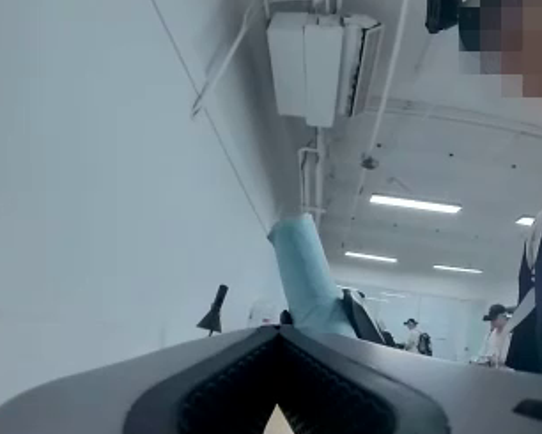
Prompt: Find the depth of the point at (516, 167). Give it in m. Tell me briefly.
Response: Its depth is about 3.01 meters.

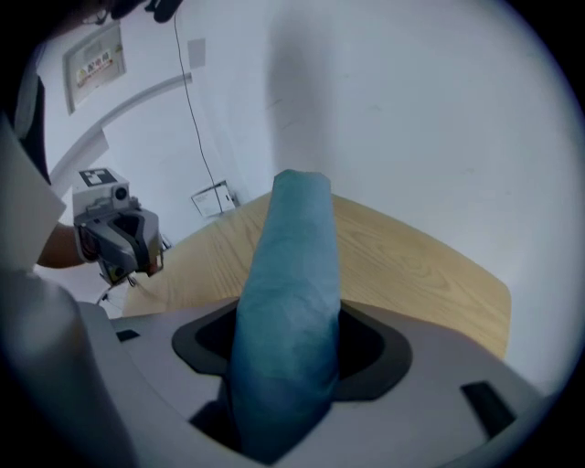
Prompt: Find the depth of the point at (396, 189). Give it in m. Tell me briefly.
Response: Its depth is about 0.23 meters.

